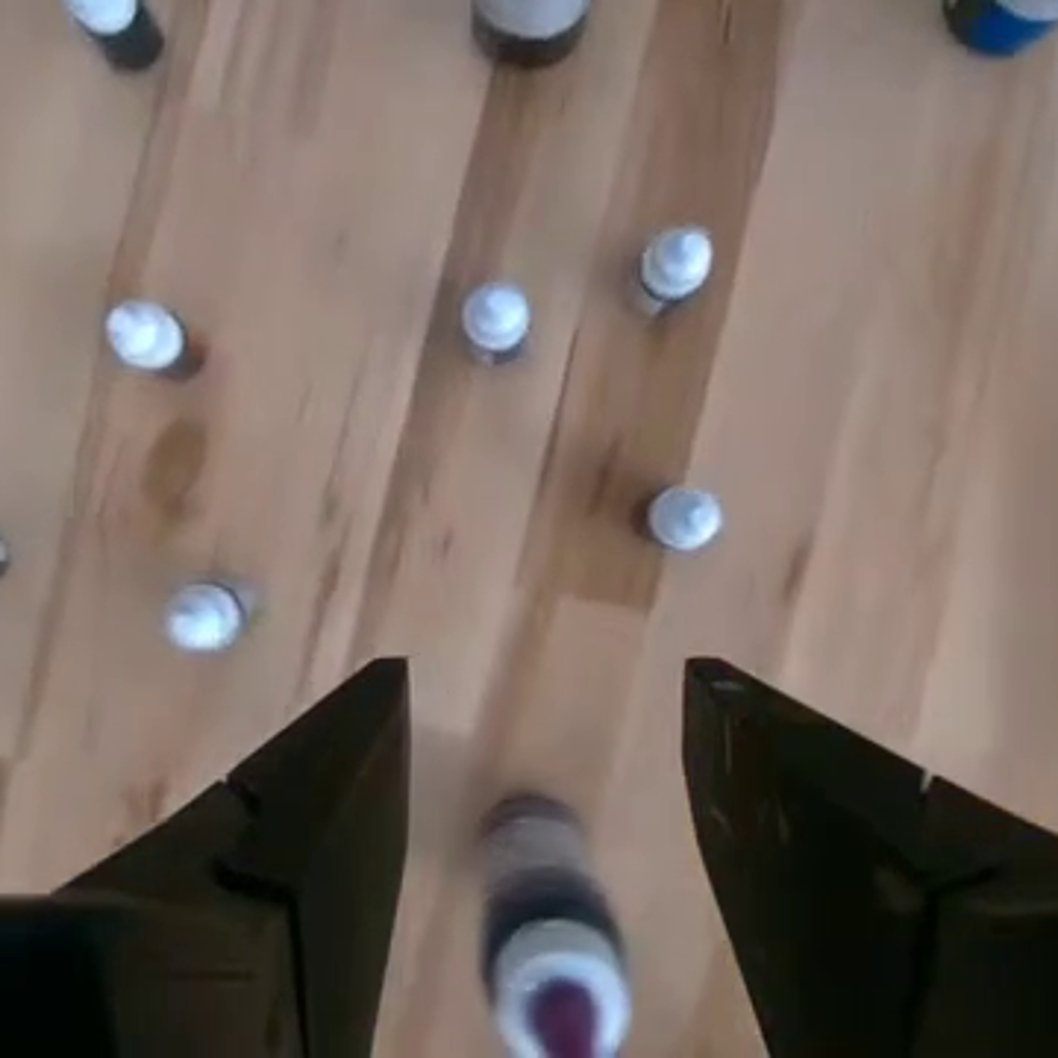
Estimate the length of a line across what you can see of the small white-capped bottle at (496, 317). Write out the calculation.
Physical size ≈ 2.1 cm
Opposite edges: (496, 283), (496, 362)
Size in the image = 362 - 283 = 79 px
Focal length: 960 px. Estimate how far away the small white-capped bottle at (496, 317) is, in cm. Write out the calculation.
Distance from the camera = focal length * physical size / size in the image = 960 * 2.1 / 79 = 25.5 cm
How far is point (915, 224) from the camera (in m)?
0.291
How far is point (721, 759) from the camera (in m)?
0.091
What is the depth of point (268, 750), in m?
0.081
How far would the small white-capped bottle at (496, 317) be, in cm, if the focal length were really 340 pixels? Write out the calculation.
Distance from the camera = focal length * physical size / size in the image = 340 * 2.1 / 79 = 9.0 cm
